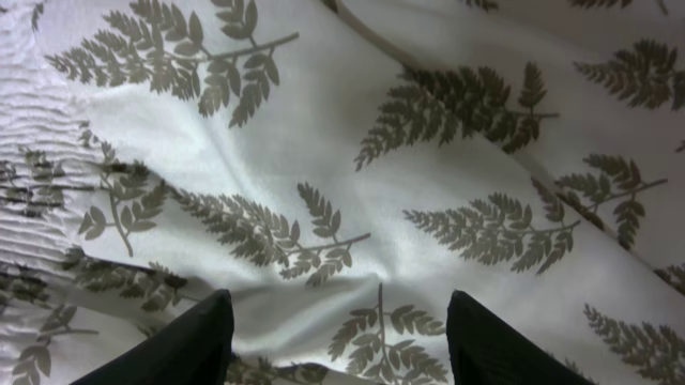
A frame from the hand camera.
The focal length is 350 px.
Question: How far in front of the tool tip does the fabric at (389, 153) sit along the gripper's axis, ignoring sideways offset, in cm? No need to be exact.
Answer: 8 centimeters

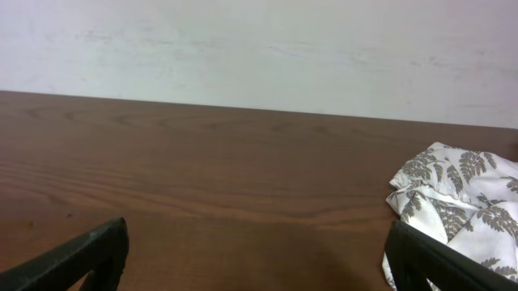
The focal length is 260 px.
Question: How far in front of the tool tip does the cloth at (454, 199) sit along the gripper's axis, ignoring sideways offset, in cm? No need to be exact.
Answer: 22 centimeters

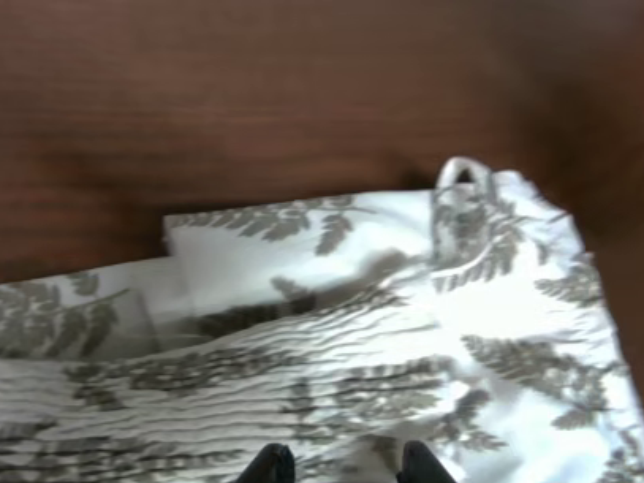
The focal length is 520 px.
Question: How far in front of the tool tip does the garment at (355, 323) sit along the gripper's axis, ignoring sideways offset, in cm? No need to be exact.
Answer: 12 centimeters

